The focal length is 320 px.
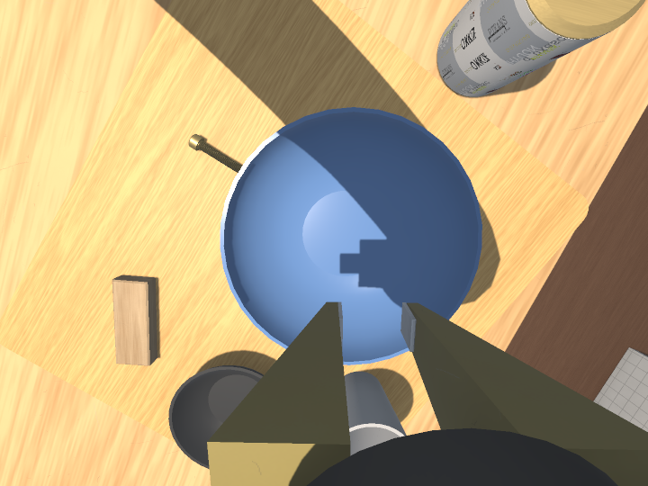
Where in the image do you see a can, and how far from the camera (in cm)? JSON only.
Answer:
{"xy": [520, 38], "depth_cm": 17.2}

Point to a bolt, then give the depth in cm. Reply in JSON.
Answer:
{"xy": [212, 152], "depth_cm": 27.1}

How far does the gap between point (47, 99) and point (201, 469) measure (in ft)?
1.277

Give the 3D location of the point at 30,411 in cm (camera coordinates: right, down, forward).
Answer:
(-30.5, 17.5, 33.1)

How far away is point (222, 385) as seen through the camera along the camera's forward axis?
321 millimetres

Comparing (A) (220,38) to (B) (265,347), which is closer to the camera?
(A) (220,38)

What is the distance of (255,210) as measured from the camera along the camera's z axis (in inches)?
10.43

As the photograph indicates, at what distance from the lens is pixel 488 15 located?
0.183 meters

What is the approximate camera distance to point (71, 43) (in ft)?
0.862

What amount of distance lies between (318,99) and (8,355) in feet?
1.285

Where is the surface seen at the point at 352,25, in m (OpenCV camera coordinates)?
(0.023, -0.178, 0.261)

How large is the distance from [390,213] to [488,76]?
0.123 m

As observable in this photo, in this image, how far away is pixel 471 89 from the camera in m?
0.251

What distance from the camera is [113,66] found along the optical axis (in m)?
0.266

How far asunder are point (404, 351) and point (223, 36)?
297 mm

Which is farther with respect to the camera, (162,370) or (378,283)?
(162,370)

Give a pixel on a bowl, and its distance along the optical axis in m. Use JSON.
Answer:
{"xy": [350, 229], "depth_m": 0.290}

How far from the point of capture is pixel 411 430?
337 mm

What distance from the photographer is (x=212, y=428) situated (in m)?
0.325

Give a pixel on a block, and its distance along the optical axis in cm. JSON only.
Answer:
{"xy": [135, 319], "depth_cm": 29.3}
